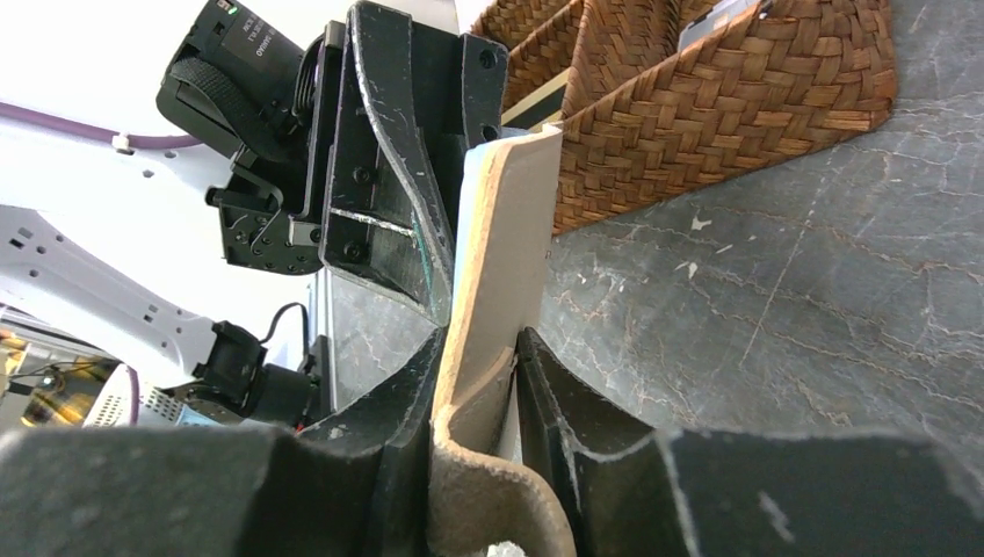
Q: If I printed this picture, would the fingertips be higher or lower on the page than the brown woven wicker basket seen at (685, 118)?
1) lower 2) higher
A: 1) lower
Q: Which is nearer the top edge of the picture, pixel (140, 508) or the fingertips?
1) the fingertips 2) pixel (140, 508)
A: 1) the fingertips
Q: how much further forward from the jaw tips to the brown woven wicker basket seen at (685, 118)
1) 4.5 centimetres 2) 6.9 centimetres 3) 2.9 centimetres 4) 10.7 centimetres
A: 4) 10.7 centimetres
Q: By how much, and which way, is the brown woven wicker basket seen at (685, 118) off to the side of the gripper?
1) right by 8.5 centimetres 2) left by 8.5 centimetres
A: 1) right by 8.5 centimetres
